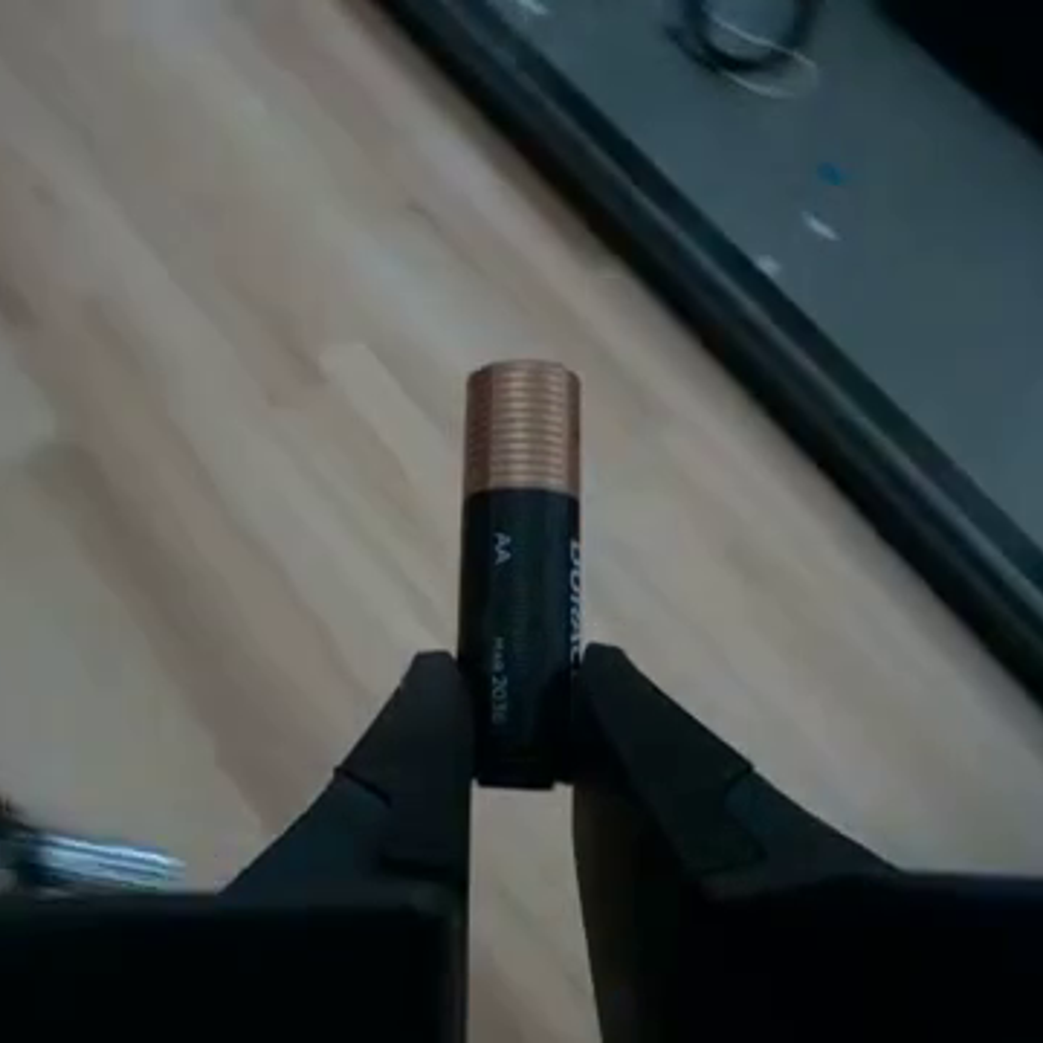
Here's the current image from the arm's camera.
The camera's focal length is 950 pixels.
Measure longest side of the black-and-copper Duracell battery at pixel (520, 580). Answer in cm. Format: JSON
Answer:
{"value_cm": 4.8}
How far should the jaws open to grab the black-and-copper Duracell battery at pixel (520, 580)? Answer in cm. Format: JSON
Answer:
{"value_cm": 1.3}
